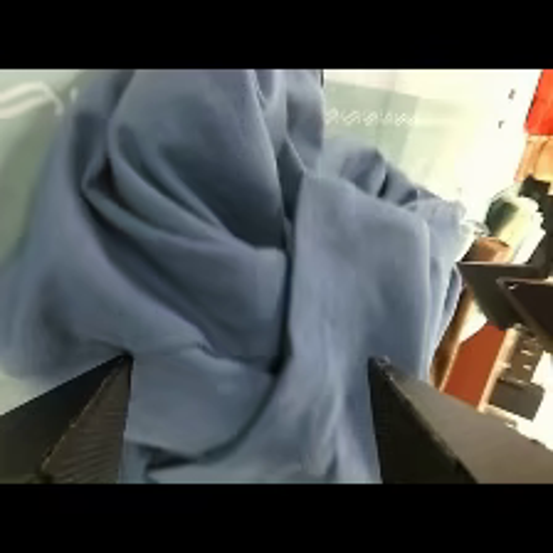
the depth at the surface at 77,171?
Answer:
18.2 centimetres
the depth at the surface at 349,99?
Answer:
35.9 centimetres
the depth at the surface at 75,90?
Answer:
17.7 centimetres
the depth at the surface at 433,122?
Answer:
54.7 centimetres
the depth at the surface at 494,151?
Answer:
92.8 centimetres
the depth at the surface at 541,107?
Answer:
119.6 centimetres
